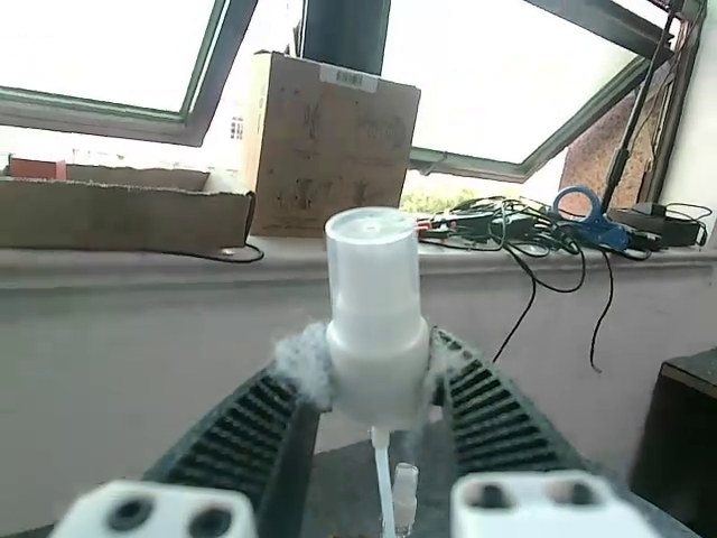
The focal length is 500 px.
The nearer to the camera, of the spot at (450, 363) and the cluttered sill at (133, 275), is the spot at (450, 363).
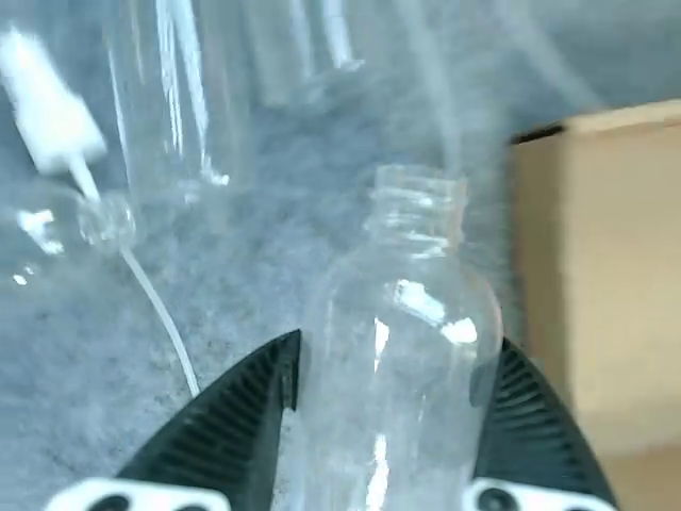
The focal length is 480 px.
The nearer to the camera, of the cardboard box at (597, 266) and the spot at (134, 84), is the spot at (134, 84).
